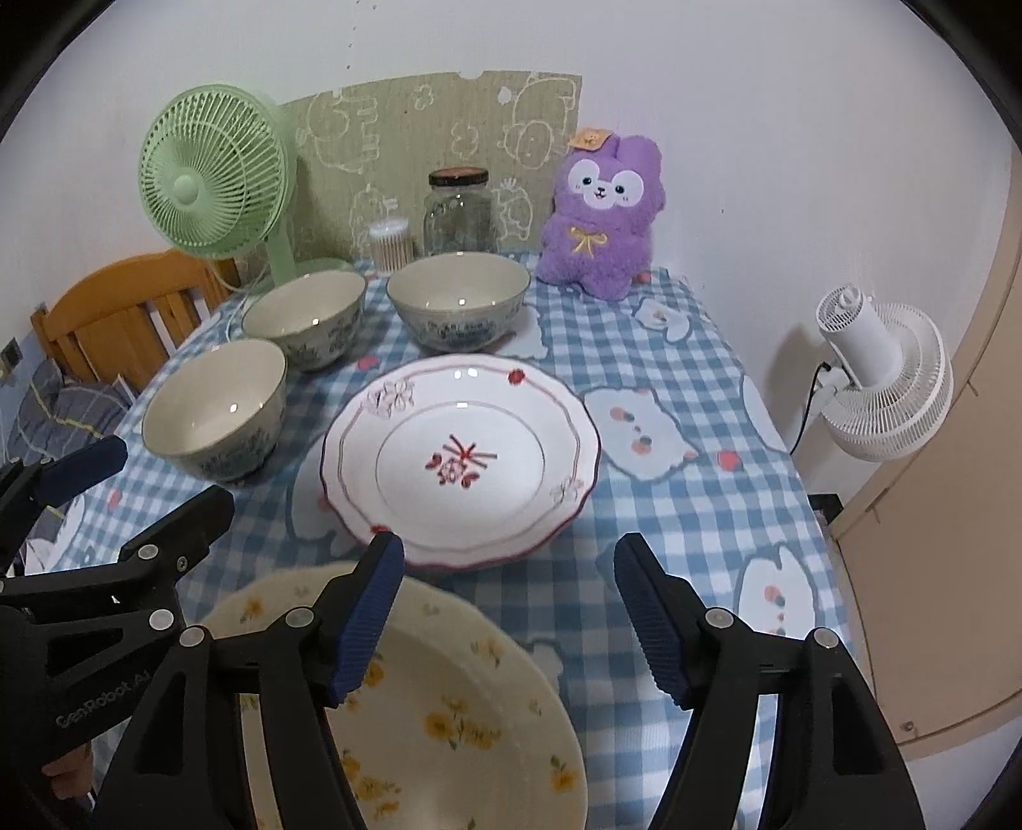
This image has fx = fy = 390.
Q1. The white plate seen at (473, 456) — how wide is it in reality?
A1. 17.3 centimeters

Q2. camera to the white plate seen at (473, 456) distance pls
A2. 27.0 centimeters

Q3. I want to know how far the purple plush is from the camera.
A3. 37.6 centimeters

